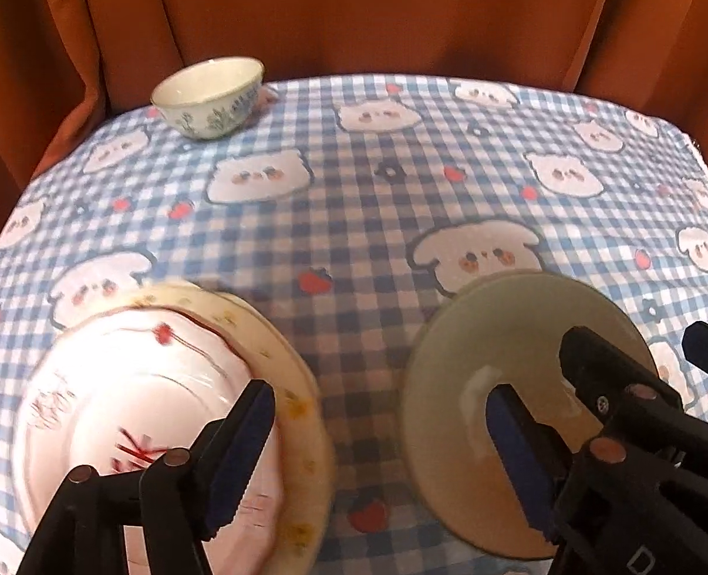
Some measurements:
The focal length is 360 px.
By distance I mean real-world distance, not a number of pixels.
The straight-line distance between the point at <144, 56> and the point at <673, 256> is 0.69 metres.
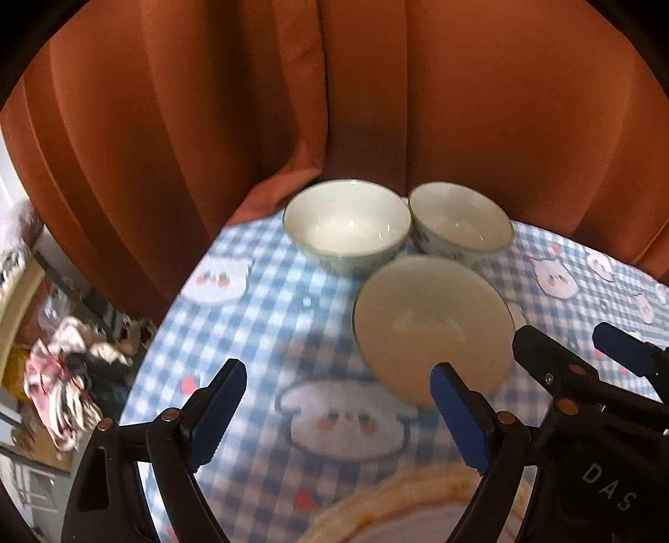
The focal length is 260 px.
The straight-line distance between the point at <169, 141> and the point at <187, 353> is 0.30 metres.
